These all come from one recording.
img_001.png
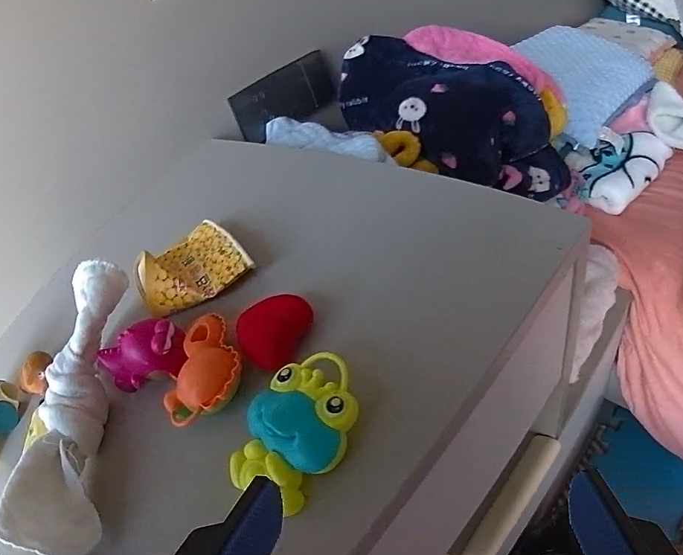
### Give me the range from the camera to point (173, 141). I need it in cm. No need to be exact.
55 cm

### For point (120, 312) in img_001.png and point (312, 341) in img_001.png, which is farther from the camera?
point (120, 312) in img_001.png

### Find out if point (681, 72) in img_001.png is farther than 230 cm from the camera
no

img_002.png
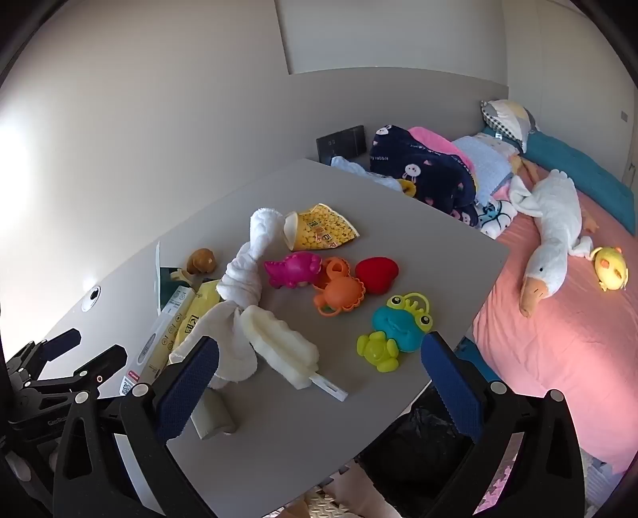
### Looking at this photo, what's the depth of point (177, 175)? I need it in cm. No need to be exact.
39 cm

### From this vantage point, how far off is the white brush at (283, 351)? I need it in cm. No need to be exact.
19 cm

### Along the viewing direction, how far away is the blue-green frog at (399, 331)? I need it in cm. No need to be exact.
20 cm

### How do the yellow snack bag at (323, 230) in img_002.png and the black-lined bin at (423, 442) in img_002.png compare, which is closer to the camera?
the yellow snack bag

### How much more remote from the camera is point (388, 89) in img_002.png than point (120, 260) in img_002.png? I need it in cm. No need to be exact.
21 cm

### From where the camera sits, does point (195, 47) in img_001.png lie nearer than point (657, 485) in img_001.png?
yes

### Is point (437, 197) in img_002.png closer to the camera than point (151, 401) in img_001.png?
no

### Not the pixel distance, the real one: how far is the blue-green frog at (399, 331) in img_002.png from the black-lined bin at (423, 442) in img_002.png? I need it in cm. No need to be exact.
77 cm

